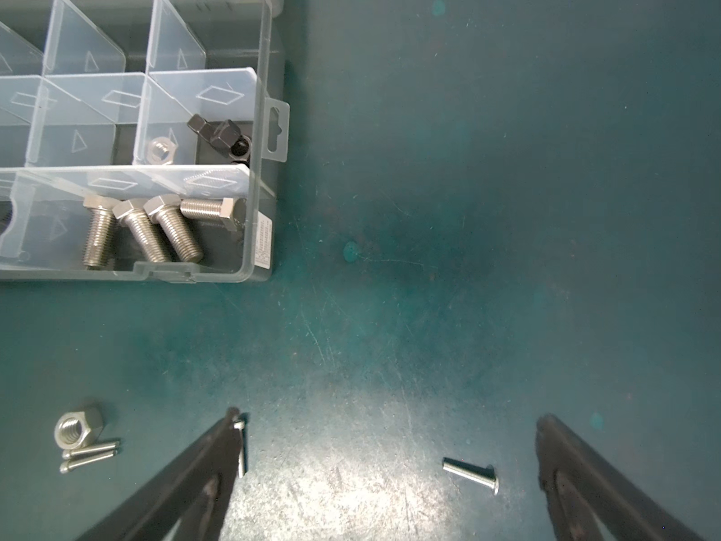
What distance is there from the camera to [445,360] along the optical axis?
22.4 cm

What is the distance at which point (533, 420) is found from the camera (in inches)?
8.32

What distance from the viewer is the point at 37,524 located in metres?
0.25

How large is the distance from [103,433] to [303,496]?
16.0 cm

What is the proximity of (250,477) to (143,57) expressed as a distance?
1.137 feet

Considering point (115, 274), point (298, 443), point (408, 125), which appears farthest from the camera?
point (408, 125)

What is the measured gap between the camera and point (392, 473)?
0.22m

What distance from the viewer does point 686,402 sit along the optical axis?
0.20 metres

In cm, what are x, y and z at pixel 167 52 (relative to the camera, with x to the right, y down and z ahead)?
(-14.0, -14.9, 23.0)

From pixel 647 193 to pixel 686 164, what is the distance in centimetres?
4.1

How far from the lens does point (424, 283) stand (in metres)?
0.23

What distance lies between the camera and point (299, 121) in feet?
0.87

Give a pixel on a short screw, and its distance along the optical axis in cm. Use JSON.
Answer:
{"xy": [470, 474], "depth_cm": 21.0}

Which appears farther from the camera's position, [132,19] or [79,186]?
[132,19]

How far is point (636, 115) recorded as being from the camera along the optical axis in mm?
230

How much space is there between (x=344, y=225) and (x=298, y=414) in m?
0.14

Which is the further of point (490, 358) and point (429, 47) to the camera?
point (429, 47)

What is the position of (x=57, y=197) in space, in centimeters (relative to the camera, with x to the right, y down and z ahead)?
(-21.5, -4.9, 23.5)

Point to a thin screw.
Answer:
(241, 449)
